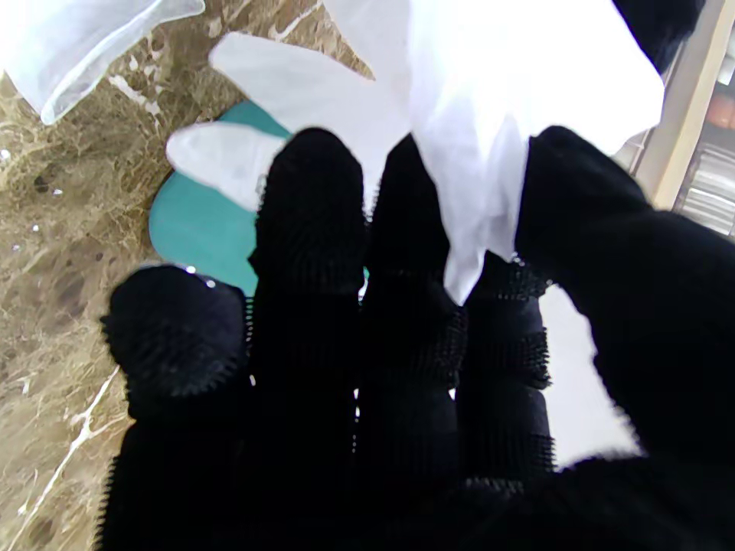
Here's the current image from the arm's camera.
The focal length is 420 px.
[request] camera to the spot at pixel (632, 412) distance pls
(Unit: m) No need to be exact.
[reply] Approx. 0.06 metres.
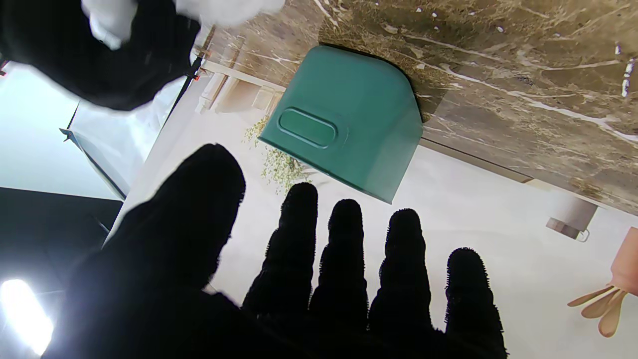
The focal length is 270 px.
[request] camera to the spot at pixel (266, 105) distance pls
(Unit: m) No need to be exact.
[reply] Approx. 0.88 metres.
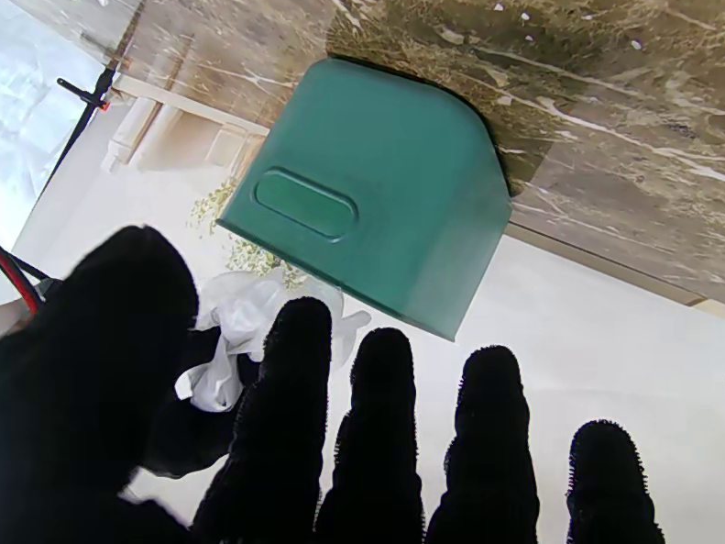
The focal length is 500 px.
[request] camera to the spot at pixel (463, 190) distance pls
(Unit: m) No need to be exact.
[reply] Approx. 0.35 metres.
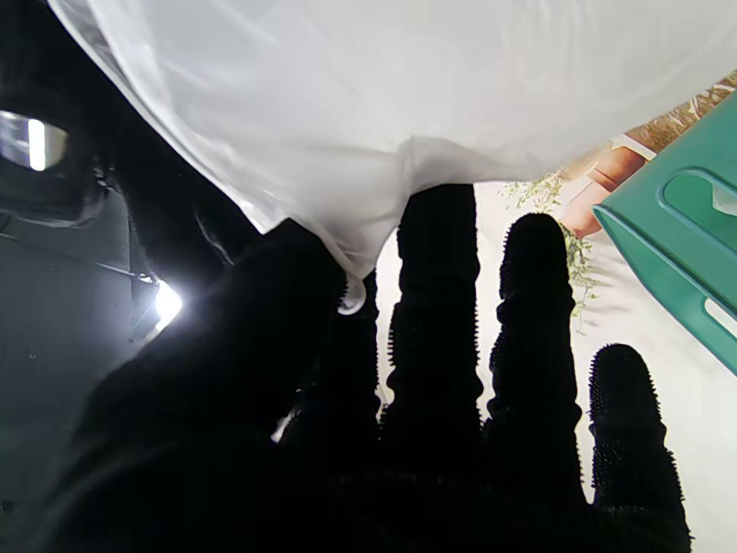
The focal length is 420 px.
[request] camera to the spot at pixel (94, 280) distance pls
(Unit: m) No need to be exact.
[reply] Approx. 3.17 metres.
